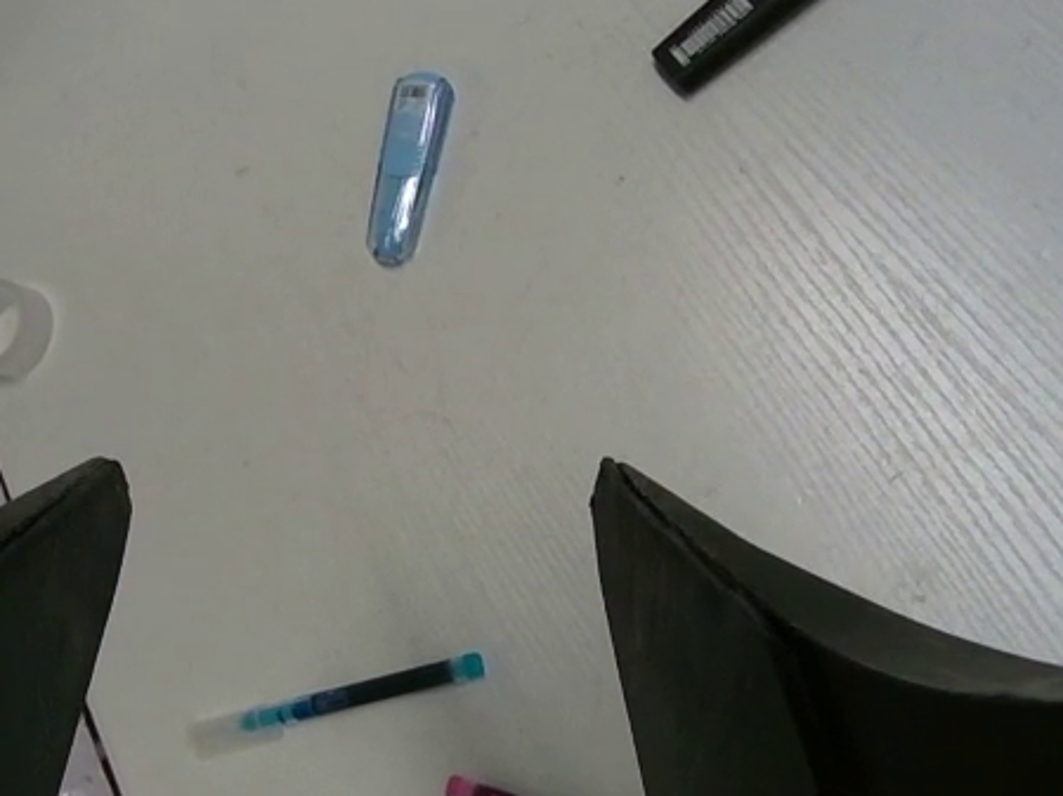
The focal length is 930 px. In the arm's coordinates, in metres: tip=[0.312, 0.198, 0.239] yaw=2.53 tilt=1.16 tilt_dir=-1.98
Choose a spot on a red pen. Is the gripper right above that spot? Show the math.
Red pen: pixel (461, 792)
Where the gripper would land: (626, 549)
Offset right in the picture ≈ -0.066 m
Offset up in the picture ≈ -0.092 m
Picture right, in the arm's axes = (cos(yaw), sin(yaw)) = (cos(2.53), sin(2.53)) = (-0.819, 0.574)
Picture up, in the arm's axes = (-sin(yaw), cos(yaw)) = (-0.574, -0.819)
Move = offset right * picture right + offset up * picture up = -0.066 * (-0.819, 0.574) + (-0.092) * (-0.574, -0.819) = (0.107, 0.037) m
New position = tip + move = (0.312, 0.198) + (0.107, 0.037) = (0.419, 0.235) m
Distance to move = sqrt(0.107^2 + 0.037^2) = 0.113 m
Lined up (within 0.02 m)? 0.113 >= 0.02, so no
